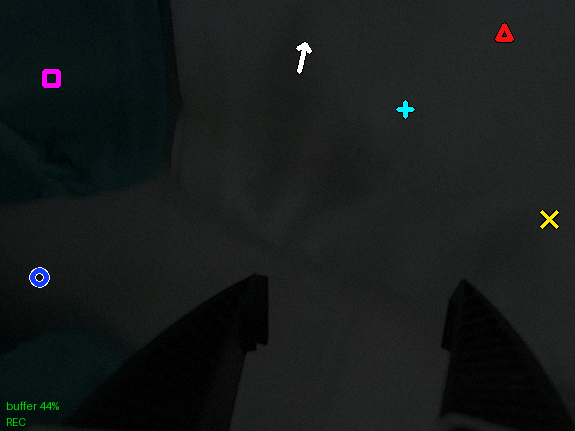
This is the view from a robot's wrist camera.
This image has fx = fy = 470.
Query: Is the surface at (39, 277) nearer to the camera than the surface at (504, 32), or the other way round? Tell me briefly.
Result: It's the surface at (504, 32).
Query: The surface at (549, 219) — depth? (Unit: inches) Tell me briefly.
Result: Roughly 6.8in.
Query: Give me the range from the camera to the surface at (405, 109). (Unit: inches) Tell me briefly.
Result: It's 6.6in away.
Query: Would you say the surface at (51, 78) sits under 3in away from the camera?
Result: No
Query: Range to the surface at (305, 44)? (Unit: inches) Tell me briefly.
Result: Its depth is about 6.5in.
